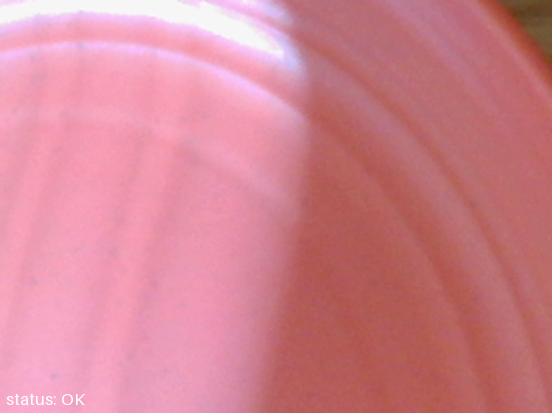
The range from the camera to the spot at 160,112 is 217mm.
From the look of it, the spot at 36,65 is 227mm from the camera.
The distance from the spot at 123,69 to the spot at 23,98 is 21mm.
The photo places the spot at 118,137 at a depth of 219mm.
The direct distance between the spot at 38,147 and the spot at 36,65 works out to 15mm.
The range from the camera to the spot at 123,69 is 220mm.
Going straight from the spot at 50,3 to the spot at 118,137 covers 28mm.
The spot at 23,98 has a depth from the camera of 228mm.
